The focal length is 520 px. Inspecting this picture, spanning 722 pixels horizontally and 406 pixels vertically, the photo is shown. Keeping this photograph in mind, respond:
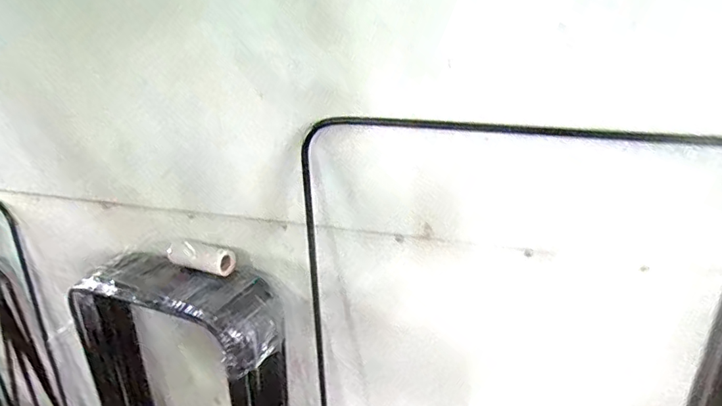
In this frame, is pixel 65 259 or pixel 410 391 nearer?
pixel 410 391

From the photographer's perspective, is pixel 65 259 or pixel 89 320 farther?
pixel 65 259

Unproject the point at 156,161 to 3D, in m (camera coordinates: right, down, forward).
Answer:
(-0.365, -0.073, 0.927)

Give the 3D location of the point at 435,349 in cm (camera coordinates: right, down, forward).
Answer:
(12.3, 24.0, 85.3)

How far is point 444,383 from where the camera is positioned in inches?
34.89

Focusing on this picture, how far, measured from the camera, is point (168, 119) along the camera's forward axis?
0.795 m

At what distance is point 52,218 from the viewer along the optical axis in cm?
99.6

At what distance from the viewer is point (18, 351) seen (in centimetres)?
136.5

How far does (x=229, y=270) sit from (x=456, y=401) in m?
0.449

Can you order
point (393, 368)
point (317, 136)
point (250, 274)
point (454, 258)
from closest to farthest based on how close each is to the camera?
1. point (317, 136)
2. point (454, 258)
3. point (250, 274)
4. point (393, 368)

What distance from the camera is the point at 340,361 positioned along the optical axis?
0.878 m

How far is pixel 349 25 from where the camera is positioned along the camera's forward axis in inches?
23.27

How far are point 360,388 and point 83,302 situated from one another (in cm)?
47.9

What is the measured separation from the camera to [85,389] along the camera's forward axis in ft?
4.759

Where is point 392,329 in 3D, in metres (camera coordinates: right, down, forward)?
(0.050, 0.204, 0.838)

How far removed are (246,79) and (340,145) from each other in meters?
0.225

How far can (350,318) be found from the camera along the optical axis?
2.691ft

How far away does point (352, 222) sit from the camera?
0.706 metres

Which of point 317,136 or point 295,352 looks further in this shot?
point 295,352

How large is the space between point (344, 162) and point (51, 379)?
1263 millimetres

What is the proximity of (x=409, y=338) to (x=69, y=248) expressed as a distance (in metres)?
0.704

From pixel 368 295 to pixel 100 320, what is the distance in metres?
0.437

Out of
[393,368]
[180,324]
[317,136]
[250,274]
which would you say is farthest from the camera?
[180,324]
